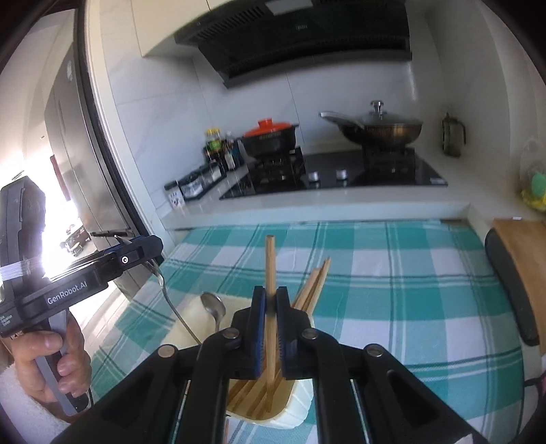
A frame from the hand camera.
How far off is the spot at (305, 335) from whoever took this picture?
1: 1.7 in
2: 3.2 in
2
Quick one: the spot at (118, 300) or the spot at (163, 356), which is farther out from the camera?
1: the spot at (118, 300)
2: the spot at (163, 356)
1
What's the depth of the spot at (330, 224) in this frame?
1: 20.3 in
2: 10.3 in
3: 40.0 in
1
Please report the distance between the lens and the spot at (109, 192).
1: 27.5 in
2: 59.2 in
1
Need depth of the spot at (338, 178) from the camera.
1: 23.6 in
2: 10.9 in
1
